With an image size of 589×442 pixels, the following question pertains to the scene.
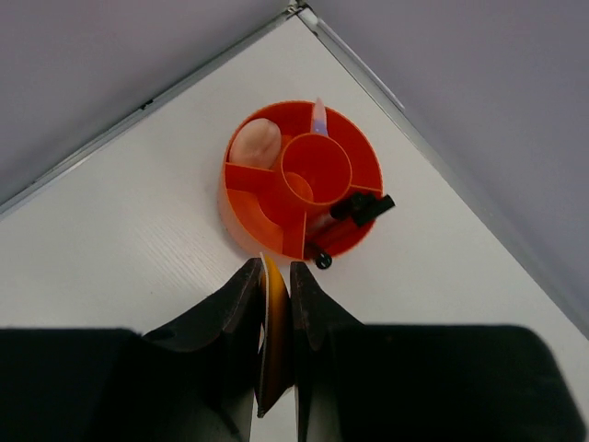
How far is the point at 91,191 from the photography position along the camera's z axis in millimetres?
356

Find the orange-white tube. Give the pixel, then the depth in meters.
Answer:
[272,322], 0.108 meters

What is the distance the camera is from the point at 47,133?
1.118ft

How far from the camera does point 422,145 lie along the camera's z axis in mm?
494

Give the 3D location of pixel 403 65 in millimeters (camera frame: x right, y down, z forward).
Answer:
(141, -201, 446)

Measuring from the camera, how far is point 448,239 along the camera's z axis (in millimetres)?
463

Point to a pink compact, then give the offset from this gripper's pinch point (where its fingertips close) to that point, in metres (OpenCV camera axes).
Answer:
(255, 143), offset (-0.026, -0.091, 0.169)

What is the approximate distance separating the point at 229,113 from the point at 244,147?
0.121m

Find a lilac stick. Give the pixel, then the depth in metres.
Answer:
(318, 115), 0.330 metres

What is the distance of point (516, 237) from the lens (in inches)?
19.65

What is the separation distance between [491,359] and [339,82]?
0.475m

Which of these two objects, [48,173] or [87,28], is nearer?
[87,28]

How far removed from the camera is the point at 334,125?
0.356m

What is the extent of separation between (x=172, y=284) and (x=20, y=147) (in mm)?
188

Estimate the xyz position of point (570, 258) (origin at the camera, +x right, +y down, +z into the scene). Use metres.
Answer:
(0.362, 0.041, 0.460)

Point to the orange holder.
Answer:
(248,230)

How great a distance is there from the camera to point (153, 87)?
0.412 m

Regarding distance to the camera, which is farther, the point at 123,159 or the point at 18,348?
the point at 123,159

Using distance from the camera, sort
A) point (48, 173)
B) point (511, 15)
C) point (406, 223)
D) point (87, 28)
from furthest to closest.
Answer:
1. point (406, 223)
2. point (48, 173)
3. point (511, 15)
4. point (87, 28)

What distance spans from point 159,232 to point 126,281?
57 mm

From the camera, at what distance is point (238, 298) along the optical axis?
0.100 metres
